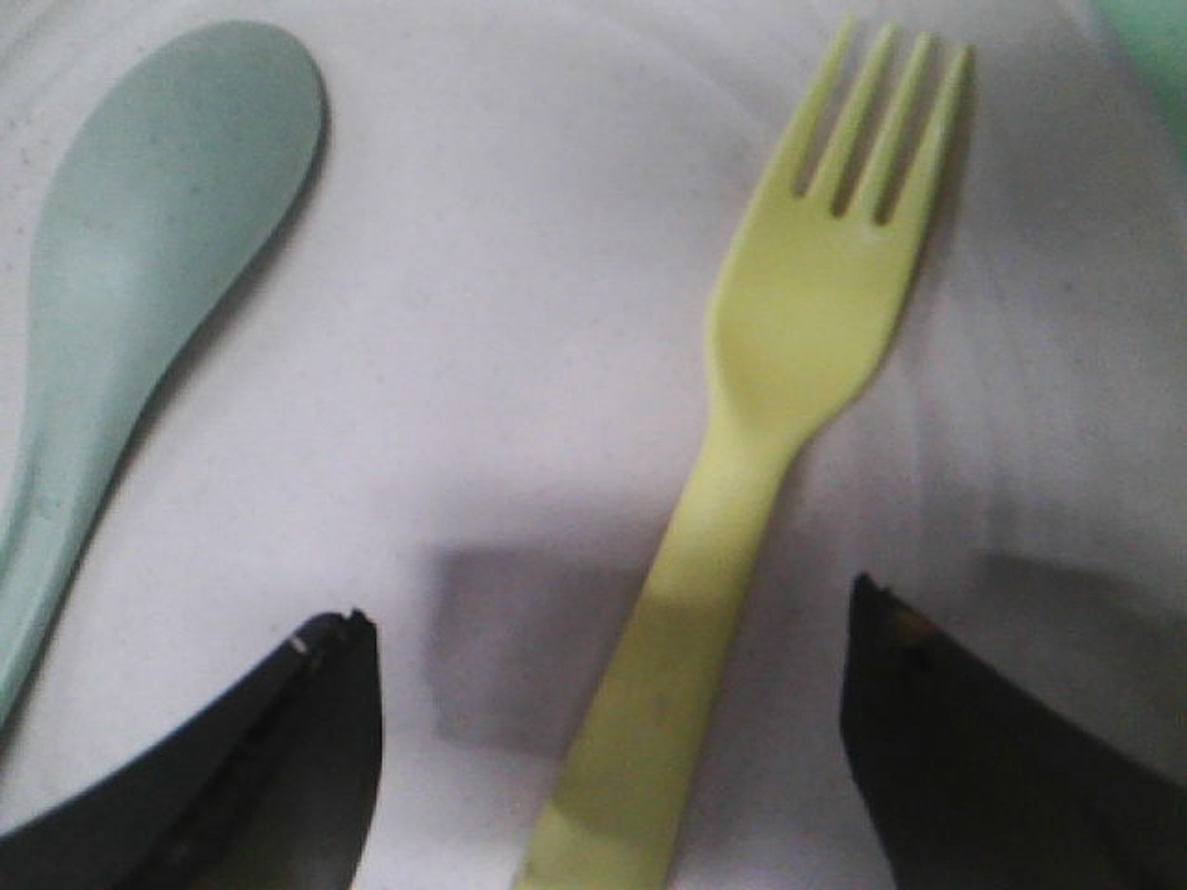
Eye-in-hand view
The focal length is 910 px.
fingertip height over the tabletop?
1.1 inches

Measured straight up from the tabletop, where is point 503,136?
0.0 inches

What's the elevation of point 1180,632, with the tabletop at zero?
0.7 inches

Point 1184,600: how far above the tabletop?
0.7 inches

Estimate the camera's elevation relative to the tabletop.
5.6 inches

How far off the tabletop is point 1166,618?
0.7 inches

